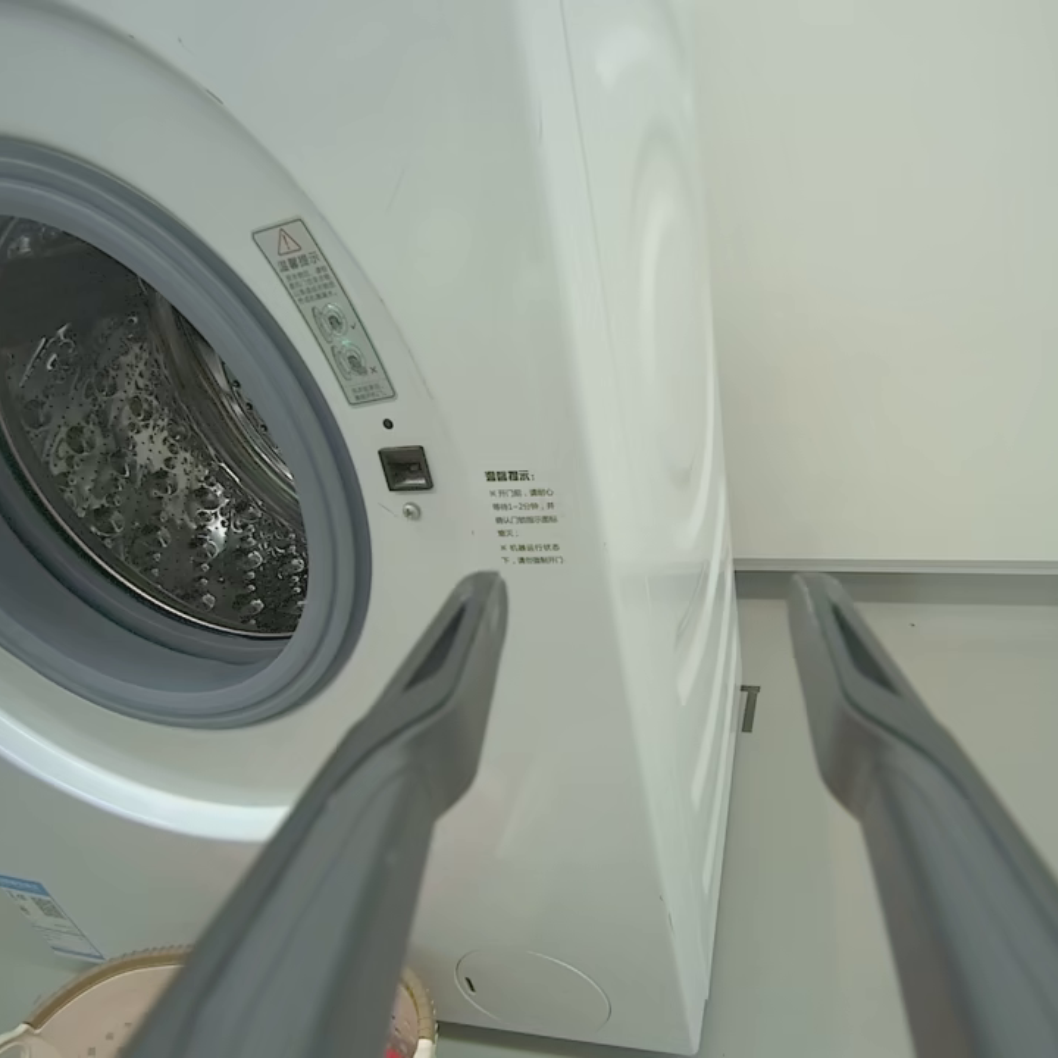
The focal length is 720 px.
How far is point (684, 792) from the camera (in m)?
0.42
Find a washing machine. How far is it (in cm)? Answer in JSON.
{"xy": [197, 291], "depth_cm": 27.9}
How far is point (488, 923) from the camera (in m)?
0.42
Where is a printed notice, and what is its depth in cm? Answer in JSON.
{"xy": [523, 504], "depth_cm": 28.1}
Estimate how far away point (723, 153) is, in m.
0.69
